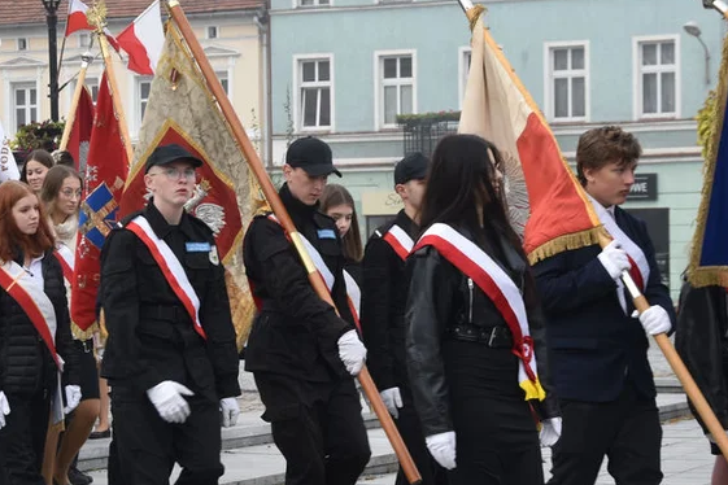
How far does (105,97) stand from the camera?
12799mm

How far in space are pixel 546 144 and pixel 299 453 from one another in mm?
1733

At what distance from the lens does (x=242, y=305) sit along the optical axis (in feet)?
30.0

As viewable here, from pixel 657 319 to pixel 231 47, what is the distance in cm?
4169

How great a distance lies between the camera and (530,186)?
306 inches

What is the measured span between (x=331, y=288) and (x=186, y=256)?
2.88ft

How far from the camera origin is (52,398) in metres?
9.02

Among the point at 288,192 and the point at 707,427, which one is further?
the point at 288,192

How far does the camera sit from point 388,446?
1438 centimetres

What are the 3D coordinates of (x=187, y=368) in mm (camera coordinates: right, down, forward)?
(-752, 539, 8038)

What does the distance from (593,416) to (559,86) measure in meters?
37.3

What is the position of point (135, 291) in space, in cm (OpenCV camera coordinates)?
(-96, 20, 793)

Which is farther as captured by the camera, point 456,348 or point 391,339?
point 391,339

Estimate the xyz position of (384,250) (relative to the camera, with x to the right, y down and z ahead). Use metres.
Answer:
(0.10, 0.04, 8.70)

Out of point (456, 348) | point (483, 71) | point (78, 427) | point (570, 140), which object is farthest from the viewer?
point (570, 140)

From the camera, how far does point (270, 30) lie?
4663 cm

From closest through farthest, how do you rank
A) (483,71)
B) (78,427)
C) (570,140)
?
(483,71) → (78,427) → (570,140)

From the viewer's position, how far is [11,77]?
167 feet

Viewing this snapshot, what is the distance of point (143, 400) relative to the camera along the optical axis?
26.0 ft

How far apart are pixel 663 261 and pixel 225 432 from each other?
26.4m

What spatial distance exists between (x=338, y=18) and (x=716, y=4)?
1506 inches

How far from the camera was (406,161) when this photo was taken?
8917 mm
